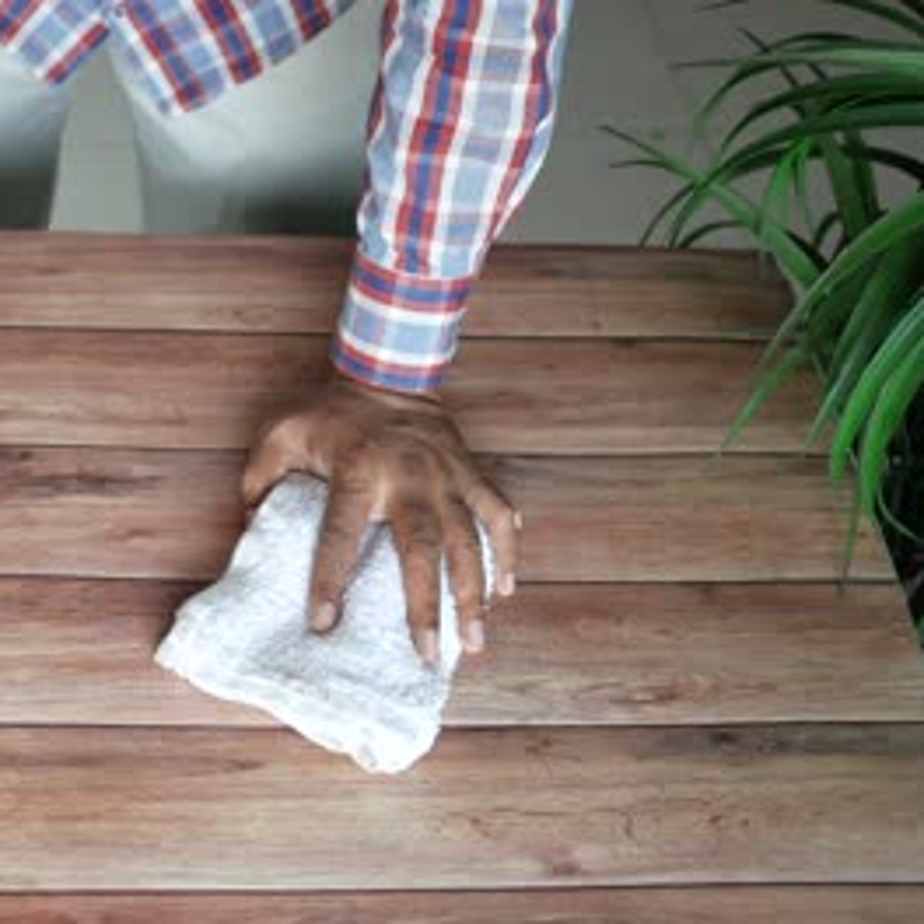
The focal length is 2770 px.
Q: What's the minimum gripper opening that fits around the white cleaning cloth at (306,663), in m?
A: 0.15m.
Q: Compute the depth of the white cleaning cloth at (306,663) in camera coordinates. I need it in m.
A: 1.63m.
